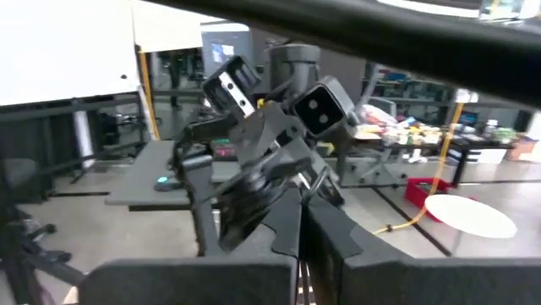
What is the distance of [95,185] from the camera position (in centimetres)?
270.0

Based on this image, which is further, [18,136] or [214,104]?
[18,136]

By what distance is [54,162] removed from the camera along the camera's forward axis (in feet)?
7.850

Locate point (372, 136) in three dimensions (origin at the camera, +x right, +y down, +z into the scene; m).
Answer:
(0.772, -0.133, 2.187)

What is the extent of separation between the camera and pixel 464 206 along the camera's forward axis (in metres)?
1.562

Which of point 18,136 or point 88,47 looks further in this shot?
point 88,47

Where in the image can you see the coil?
(254, 199)

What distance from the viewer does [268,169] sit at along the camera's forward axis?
0.755 feet

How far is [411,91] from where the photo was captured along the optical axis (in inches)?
149.64

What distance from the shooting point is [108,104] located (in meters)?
2.660

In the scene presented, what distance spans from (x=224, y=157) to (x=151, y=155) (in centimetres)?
40.2

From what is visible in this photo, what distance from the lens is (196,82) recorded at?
136.45 inches

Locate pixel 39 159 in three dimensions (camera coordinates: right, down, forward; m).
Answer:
(-1.982, 0.052, 2.264)

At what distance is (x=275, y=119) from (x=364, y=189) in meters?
3.087

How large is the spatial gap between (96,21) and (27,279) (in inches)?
99.93

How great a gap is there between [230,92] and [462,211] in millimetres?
1693

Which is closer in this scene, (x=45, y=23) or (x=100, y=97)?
(x=45, y=23)

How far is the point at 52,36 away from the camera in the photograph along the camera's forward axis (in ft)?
7.007
